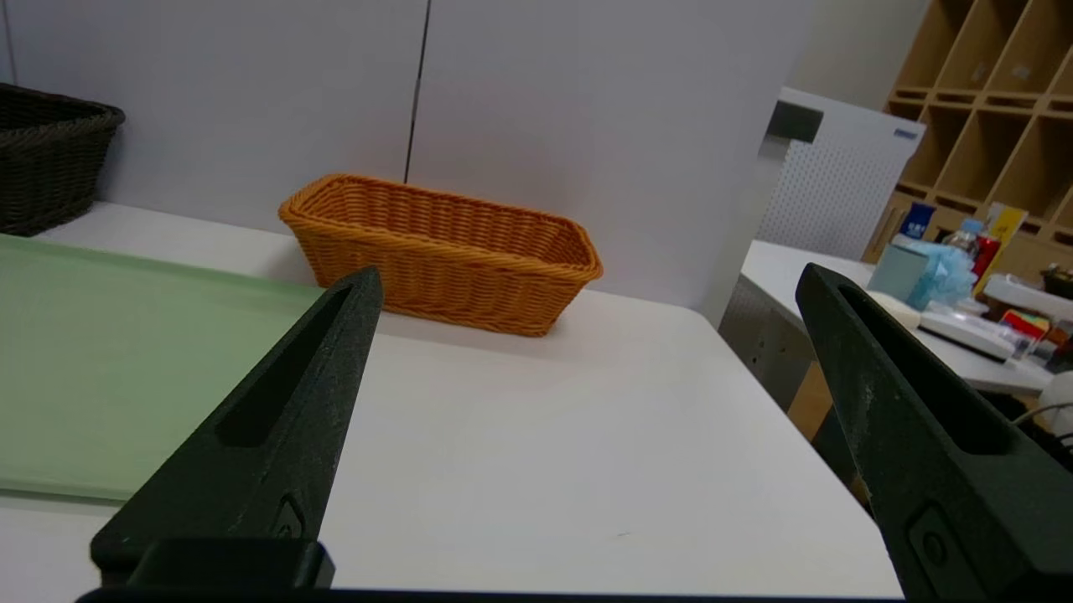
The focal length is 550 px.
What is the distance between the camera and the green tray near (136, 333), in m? 0.389 m
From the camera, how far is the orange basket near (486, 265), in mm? 471 mm
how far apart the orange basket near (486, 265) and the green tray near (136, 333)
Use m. 0.265 m
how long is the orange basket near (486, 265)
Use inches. 9.9 in
